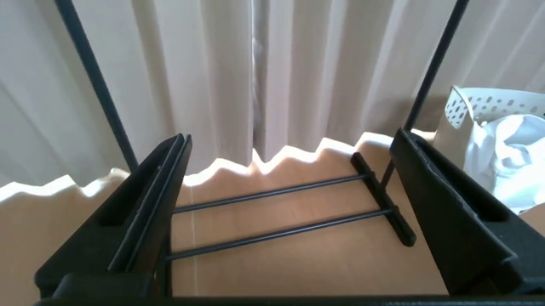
**Question:** Depth of the spot at <487, 147> from the viewer, in millimeters?
**Answer:** approx. 729 millimeters

**Question:** What depth does the camera see the spot at <252, 251> at, in millimeters?
**Answer:** approx. 863 millimeters

**Question:** Tell me the distance between the camera and the spot at <233, 214>. [millimeters]
**Answer:** approx. 963 millimeters

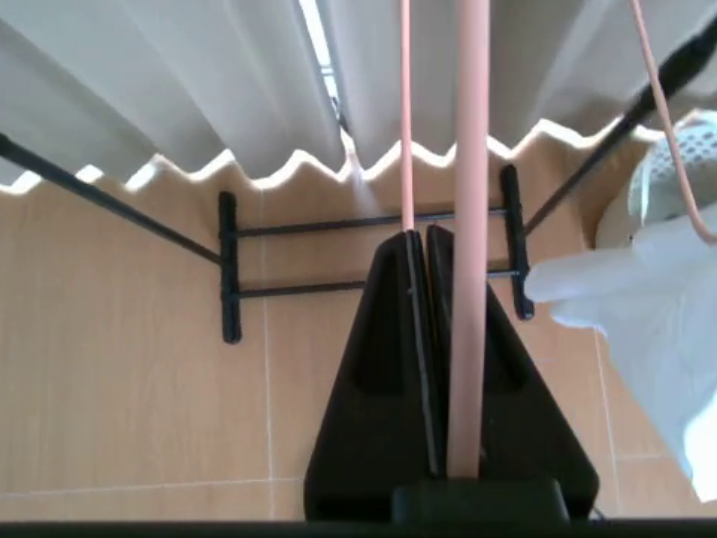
**Question:** Depth of the spot at <133, 136> from the viewer, in millimeters?
**Answer:** approx. 1247 millimeters

**Question:** What depth does the camera see the spot at <324, 51> at, in millimeters?
**Answer:** approx. 843 millimeters

**Question:** Tell me the distance between the camera and the spot at <559, 338>. [millimeters]
**Answer:** approx. 1209 millimeters

